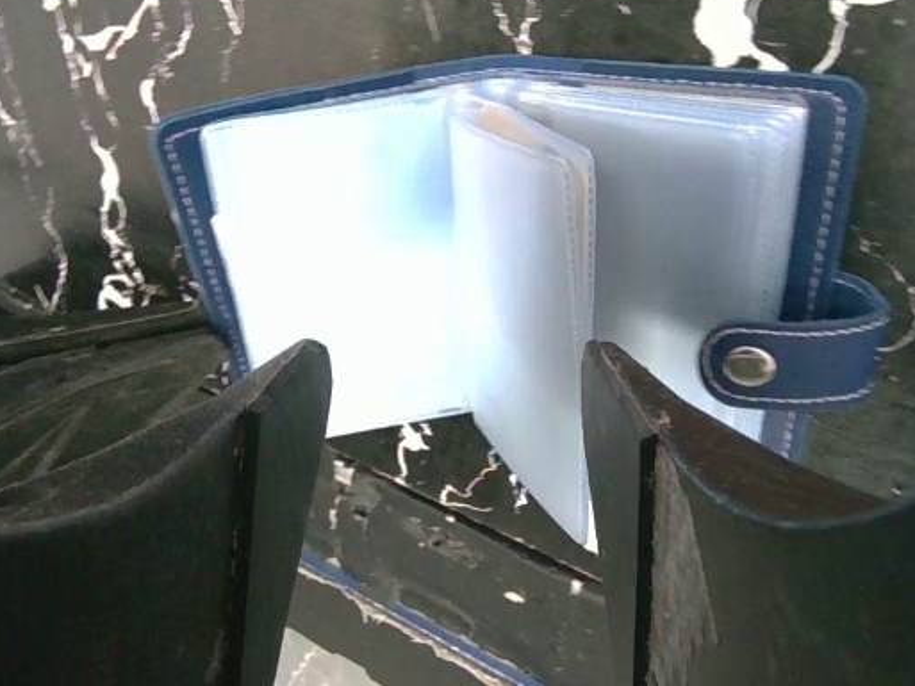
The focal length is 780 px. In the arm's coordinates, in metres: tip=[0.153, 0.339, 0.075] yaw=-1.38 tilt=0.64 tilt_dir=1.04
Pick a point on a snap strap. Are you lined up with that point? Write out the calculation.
Snap strap: pixel (792, 357)
Spot straight below the gripper: (520, 291)
Gap right in the image ~ 0.059 m
Gap up in the image ~ -0.002 m
Image right, in the arm's axes = (cos(yaw), sin(yaw)) = (cos(-1.38), sin(-1.38)) = (0.190, -0.982)
Image up, in the arm's axes = (-sin(yaw), cos(yaw)) = (0.982, 0.190)
Move = gap right * image right + gap up * image up = 0.059 * (0.190, -0.982) + (-0.002) * (0.982, 0.190) = (0.009, -0.058) m
Target = tip + move = (0.153, 0.339) + (0.009, -0.058) = (0.162, 0.281) m
Distance to move = sqrt(0.009**2 + (-0.058)**2) = 0.059 m
Lined up (within 0.02 m)? 0.059 >= 0.02, so no
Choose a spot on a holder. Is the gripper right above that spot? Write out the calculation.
Holder: pixel (339, 223)
Spot straight below the gripper: (520, 291)
Gap right in the image ~ -0.043 m
Gap up in the image ~ 0.010 m
Image right, in the arm's axes = (cos(yaw), sin(yaw)) = (cos(-1.38), sin(-1.38)) = (0.190, -0.982)
Image up, in the arm's axes = (-sin(yaw), cos(yaw)) = (0.982, 0.190)
Move = gap right * image right + gap up * image up = -0.043 * (0.190, -0.982) + 0.010 * (0.982, 0.190) = (0.002, 0.044) m
Target = tip + move = (0.153, 0.339) + (0.002, 0.044) = (0.155, 0.383) m
Distance to move = sqrt(0.002**2 + 0.044**2) = 0.044 m
Lined up (within 0.02 m)? 0.044 >= 0.02, so no
